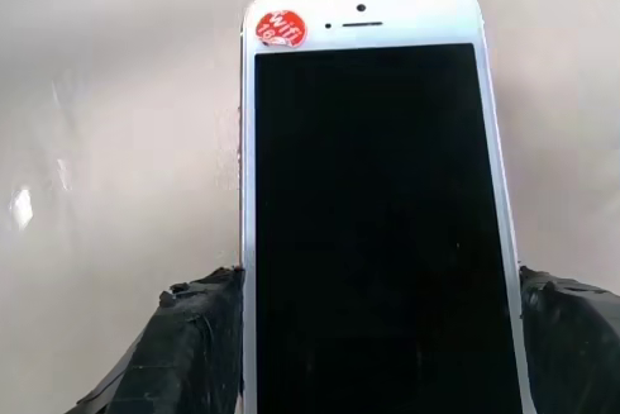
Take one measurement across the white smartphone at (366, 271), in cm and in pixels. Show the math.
Actual span: about 5.4 cm
Endpoints: (244, 278), (517, 263)
Span in pixels = sqrt((517 - 244)^2 + (278 - 263)^2) = 273 px
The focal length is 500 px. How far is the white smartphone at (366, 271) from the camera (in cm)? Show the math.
Depth = focal length * actual span / span in pixels = 500 * 5.4 / 273 = 9.9 cm
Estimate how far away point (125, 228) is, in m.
0.13
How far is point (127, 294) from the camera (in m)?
0.13
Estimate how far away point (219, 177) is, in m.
0.14
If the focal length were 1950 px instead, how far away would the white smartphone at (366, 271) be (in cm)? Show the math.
Depth = focal length * actual span / span in pixels = 1950 * 5.4 / 273 = 38.6 cm
